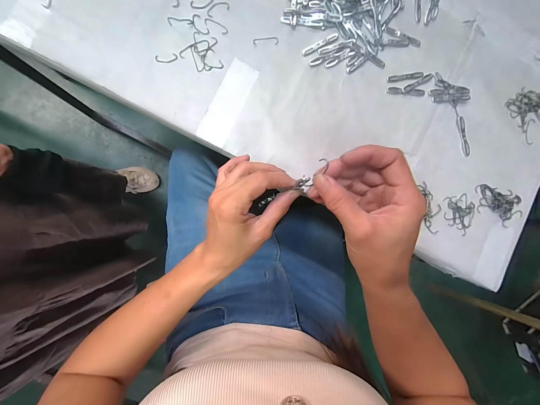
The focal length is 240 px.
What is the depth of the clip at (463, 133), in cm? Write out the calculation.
Edges: (459, 115), (467, 156)
Actual size: about 7.4 cm
Size in the image = sqrt((467 - 459)^2 + (156 - 115)^2) = 42 px
Depth = focal length * actual size / size in the image = 240 * 7.4 / 42 = 42.3 cm
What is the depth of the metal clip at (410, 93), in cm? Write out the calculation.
Edges: (386, 90), (425, 93)
Actual size: about 6.6 cm
Size in the image = sqrt((425 - 386)^2 + (93 - 90)^2) = 39 px
Depth = focal length * actual size / size in the image = 240 * 6.6 / 39 = 40.6 cm
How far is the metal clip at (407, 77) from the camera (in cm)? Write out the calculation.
Edges: (386, 79), (423, 74)
Actual size: about 6.5 cm
Size in the image = sqrt((423 - 386)^2 + (79 - 74)^2) = 37 px
Depth = focal length * actual size / size in the image = 240 * 6.5 / 37 = 42.2 cm
